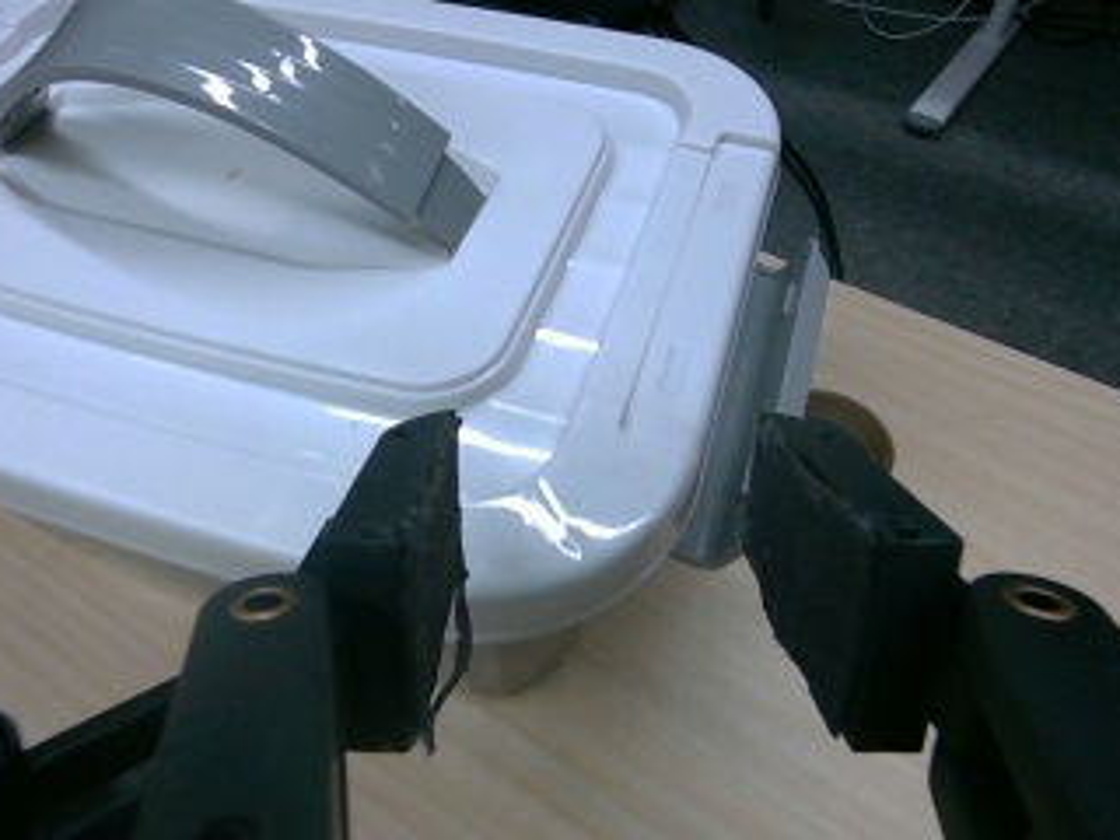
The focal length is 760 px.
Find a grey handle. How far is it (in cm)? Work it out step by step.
Pixel: (204, 54)
Opposite edges: (35, 54), (444, 148)
Size in the image = sqrt((444 - 35)^2 + (148 - 54)^2) = 420 px
True size: about 8.5 cm
Depth = focal length * true size / size in the image = 760 * 8.5 / 420 = 15.4 cm
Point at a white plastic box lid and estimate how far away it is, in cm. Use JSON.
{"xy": [127, 323], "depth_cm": 14.9}
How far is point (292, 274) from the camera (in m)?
0.16
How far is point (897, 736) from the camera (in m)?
0.07
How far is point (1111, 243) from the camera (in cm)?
124.7
